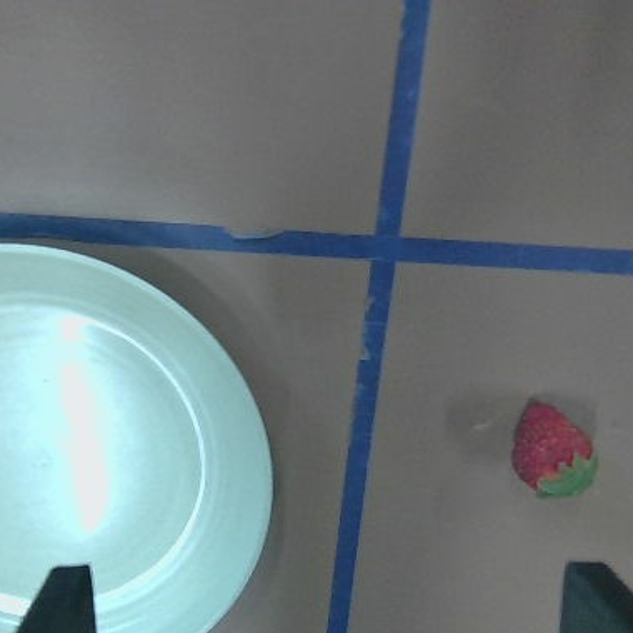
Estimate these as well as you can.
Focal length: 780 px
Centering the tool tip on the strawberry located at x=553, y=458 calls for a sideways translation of 9.7 cm right.
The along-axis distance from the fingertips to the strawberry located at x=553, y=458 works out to 15.0 cm.
